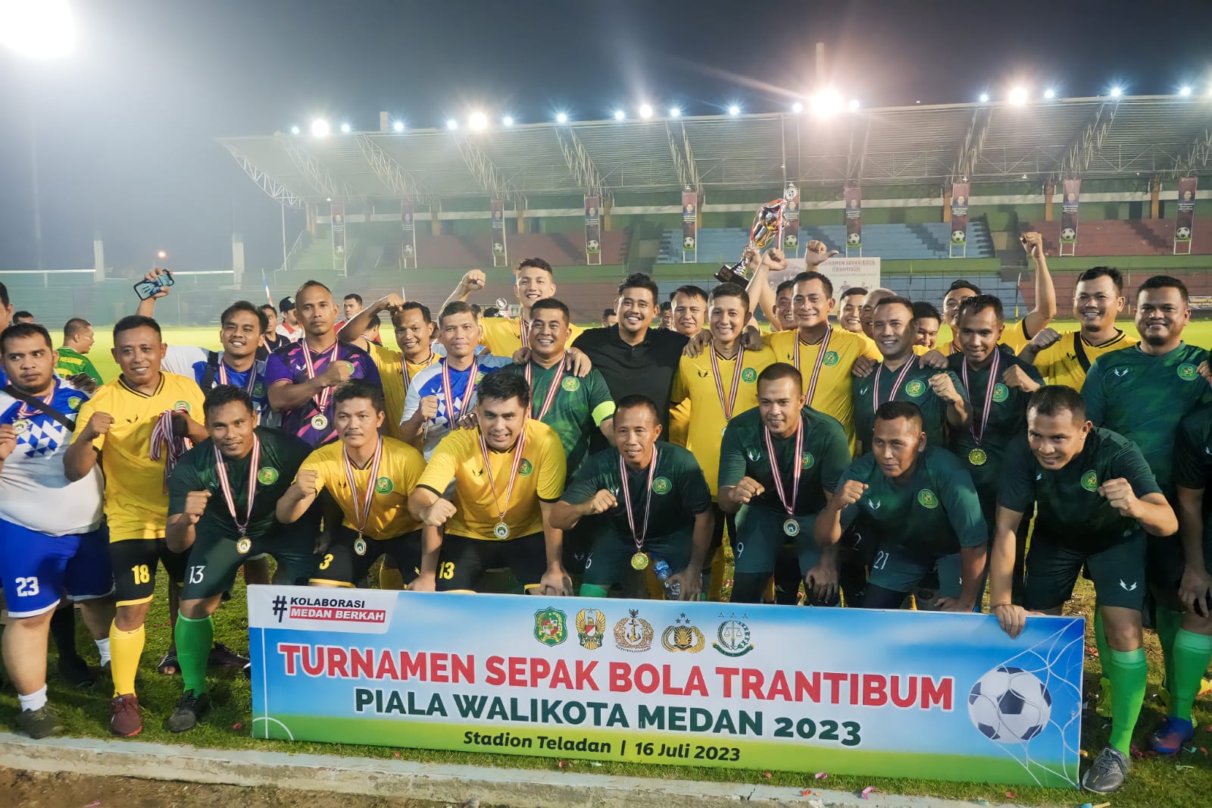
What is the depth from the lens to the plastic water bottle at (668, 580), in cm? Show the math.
Edges: (659, 559), (675, 600)
Physical size parallel to the image plane ~ 25.9 cm
Size in the image = sqrt((675 - 659)**2 + (600 - 559)**2) = 44 px
Focal length ~ 780 px
Depth = focal length * physical size / size in the image = 780 * 25.9 / 44 = 459.1 cm
